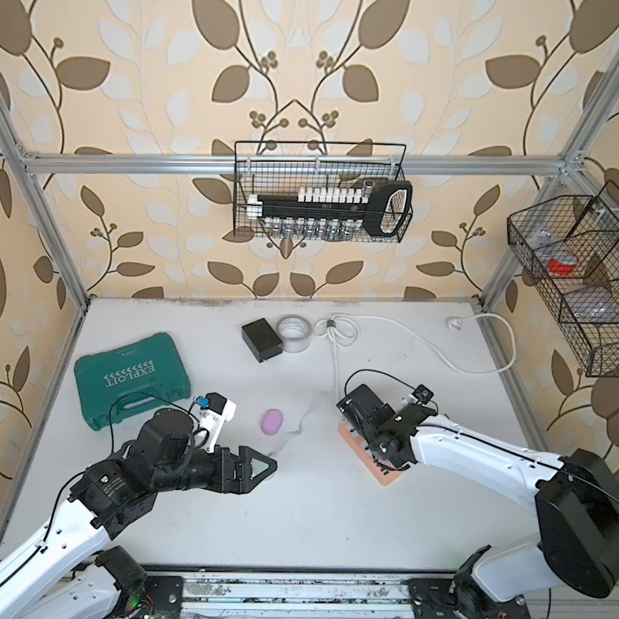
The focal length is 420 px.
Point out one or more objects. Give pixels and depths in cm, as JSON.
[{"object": "black box", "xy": [265, 343], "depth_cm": 107.9}, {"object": "clear tape roll", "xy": [295, 331], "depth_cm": 114.8}]
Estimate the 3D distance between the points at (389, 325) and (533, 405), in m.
0.400
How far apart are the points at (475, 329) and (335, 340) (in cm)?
39.8
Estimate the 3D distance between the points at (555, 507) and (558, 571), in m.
0.101
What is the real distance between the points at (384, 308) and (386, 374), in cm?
50.4
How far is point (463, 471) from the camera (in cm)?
54.2
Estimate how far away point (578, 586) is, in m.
0.452
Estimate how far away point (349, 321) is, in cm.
116.0
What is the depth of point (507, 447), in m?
0.515
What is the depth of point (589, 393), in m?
0.887
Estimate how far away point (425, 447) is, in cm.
58.3
